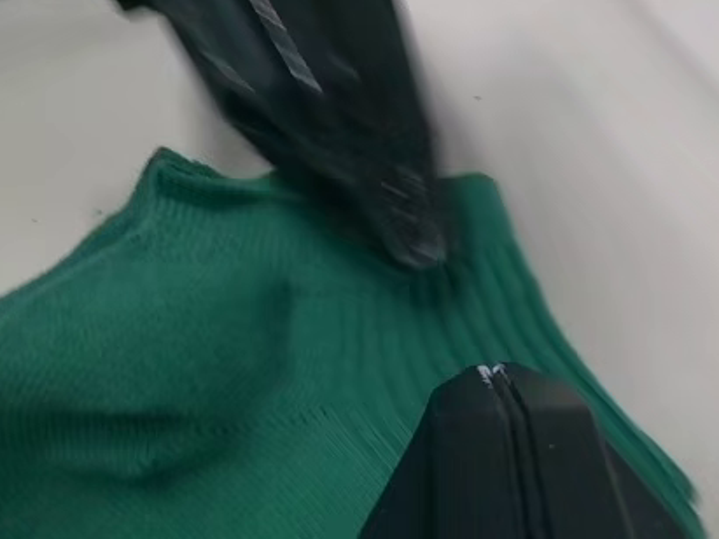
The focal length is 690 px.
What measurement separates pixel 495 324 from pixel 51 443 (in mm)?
73

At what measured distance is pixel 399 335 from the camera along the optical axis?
0.122 m

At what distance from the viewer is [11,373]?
9.7 centimetres

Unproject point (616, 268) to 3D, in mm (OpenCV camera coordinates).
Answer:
(54, 0, 140)

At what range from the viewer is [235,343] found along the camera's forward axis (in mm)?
112

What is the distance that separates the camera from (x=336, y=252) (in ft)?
0.429

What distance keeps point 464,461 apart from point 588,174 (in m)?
0.110

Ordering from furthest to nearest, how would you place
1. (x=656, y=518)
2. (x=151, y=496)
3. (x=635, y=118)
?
1. (x=635, y=118)
2. (x=151, y=496)
3. (x=656, y=518)

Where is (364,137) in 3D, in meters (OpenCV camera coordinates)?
(0.001, -0.019, 0.103)

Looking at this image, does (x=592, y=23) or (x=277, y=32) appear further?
(x=592, y=23)

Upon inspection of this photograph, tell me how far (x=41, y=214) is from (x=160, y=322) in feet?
0.267

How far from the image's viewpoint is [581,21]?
7.57 inches

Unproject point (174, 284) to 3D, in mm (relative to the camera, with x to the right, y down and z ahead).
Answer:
(-30, 3, 114)

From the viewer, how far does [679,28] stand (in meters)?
0.186

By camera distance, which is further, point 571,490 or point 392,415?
point 392,415

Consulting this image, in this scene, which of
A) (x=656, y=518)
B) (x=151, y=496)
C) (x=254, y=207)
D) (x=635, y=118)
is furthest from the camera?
(x=635, y=118)

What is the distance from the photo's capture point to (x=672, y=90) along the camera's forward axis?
17.2cm

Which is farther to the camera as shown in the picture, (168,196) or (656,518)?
(168,196)

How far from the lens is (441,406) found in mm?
78

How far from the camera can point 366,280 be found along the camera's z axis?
0.128 m

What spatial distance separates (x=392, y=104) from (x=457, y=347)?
43mm

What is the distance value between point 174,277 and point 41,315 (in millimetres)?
20
